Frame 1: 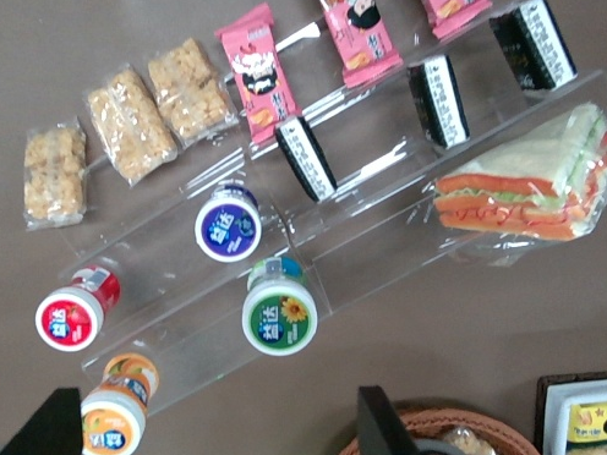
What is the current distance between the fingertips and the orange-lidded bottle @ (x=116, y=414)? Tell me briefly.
The fingertips are 24.4 cm from the orange-lidded bottle @ (x=116, y=414).
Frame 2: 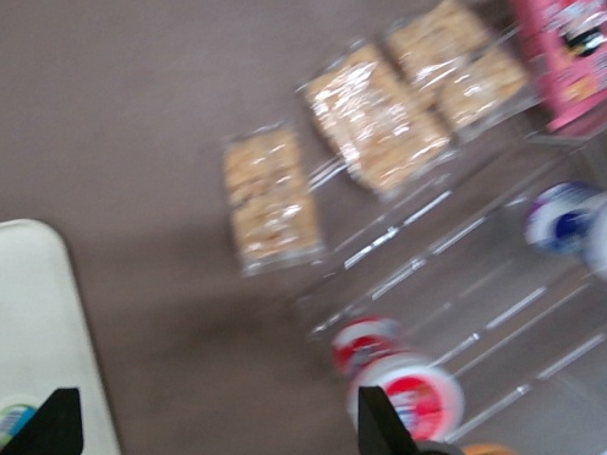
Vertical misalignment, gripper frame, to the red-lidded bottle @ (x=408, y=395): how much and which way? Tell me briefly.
Looks like 5.1 cm down.
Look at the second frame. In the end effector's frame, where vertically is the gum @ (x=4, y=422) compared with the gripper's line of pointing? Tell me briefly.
Go 14.7 cm down.
